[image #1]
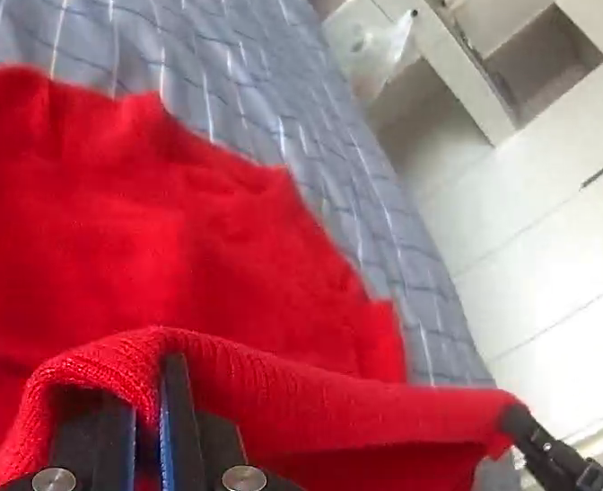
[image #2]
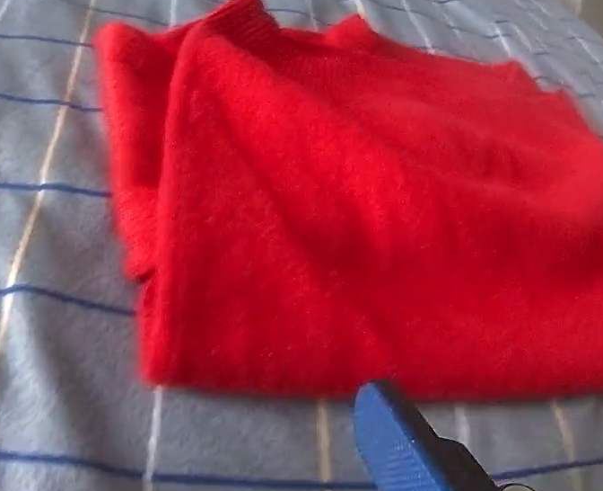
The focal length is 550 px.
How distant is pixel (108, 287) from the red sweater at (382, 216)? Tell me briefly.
The actual distance between the red sweater at (382, 216) and pixel (108, 287) is close to 3.8 in.
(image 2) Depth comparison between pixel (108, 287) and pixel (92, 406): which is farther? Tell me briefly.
Between pixel (108, 287) and pixel (92, 406), the object deeper in the scene is pixel (108, 287).
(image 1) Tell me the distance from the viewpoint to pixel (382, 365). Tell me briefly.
The distance from the camera to pixel (382, 365) is 16.6 in.
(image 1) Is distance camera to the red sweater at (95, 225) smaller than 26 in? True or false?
True.
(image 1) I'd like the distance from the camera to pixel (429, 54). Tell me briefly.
Relative to the camera, pixel (429, 54) sits at a depth of 76.5 in.
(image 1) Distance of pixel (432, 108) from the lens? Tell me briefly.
The depth of pixel (432, 108) is 108.4 in.
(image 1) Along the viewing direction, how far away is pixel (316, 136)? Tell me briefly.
The range from the camera to pixel (316, 136) is 24.9 in.
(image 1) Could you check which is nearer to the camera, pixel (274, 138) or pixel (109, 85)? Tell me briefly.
In the depth comparison of pixel (274, 138) and pixel (109, 85), the closer one is pixel (109, 85).
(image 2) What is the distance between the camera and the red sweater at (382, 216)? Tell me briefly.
The distance from the camera to the red sweater at (382, 216) is 7.7 in.
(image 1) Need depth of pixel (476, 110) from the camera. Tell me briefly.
Pixel (476, 110) appears at a camera distance of 89.2 in.
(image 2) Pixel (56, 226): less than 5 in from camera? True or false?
False.
